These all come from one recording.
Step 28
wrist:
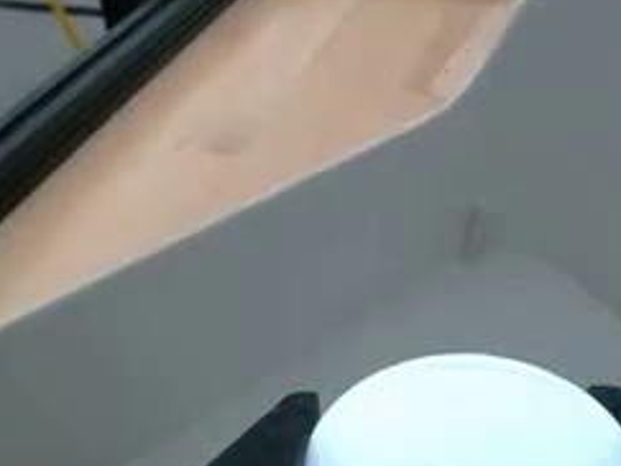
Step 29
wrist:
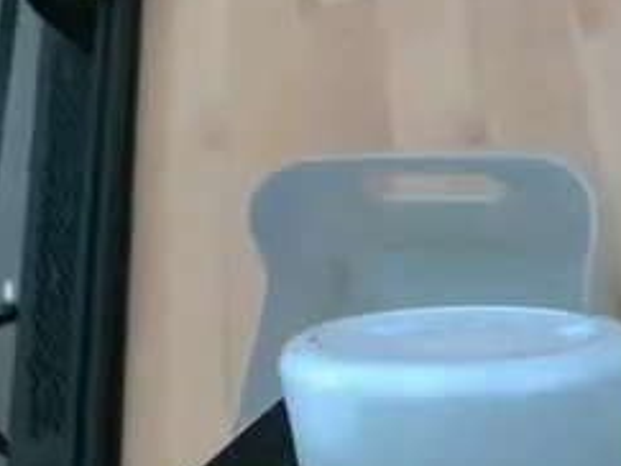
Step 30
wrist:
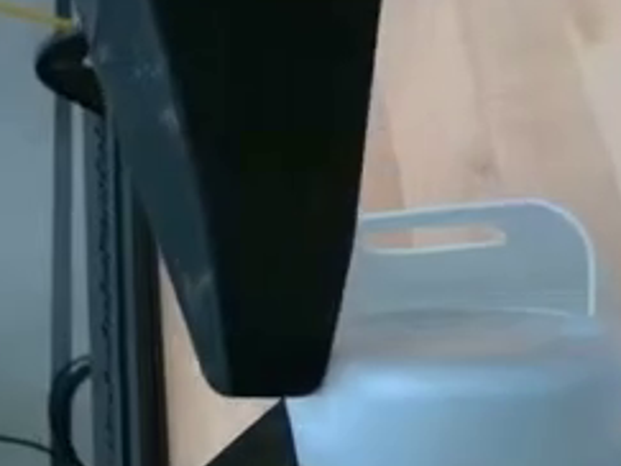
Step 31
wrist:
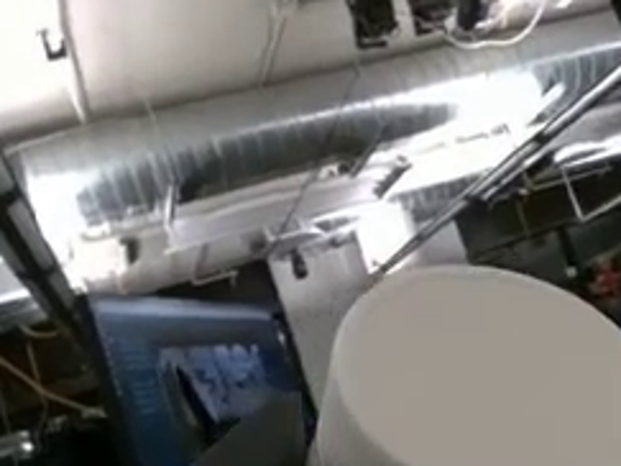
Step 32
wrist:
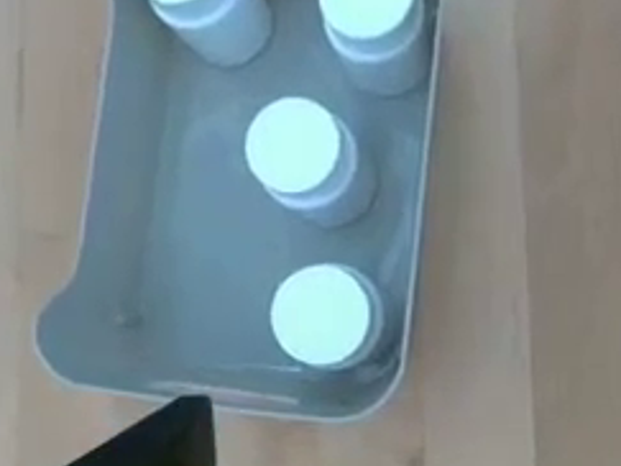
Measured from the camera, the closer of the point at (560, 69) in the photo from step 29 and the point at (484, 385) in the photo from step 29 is the point at (484, 385) in the photo from step 29.
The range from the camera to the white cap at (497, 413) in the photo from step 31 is 83 millimetres.
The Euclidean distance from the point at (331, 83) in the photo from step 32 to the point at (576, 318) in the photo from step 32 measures 151 millimetres.
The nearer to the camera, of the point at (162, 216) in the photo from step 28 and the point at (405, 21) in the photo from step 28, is the point at (162, 216) in the photo from step 28.
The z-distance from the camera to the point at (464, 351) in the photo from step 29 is 79 millimetres.
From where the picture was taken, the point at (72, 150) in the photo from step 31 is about 4328 millimetres away.
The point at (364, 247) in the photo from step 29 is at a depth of 373 millimetres.
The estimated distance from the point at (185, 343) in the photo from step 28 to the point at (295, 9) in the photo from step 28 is 280 millimetres.
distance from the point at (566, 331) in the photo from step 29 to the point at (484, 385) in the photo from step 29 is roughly 18 millimetres
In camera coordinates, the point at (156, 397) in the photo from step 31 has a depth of 1121 millimetres.
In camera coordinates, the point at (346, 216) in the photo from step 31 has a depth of 5929 millimetres.
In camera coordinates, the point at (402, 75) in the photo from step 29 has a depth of 419 millimetres.
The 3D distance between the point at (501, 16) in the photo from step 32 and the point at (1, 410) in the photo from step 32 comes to 292 millimetres.
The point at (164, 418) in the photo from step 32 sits 97 millimetres from the camera.
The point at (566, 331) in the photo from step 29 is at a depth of 85 millimetres.
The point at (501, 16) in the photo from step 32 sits 368 millimetres from the camera.
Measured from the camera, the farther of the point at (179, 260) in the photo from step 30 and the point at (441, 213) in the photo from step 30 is the point at (441, 213) in the photo from step 30.
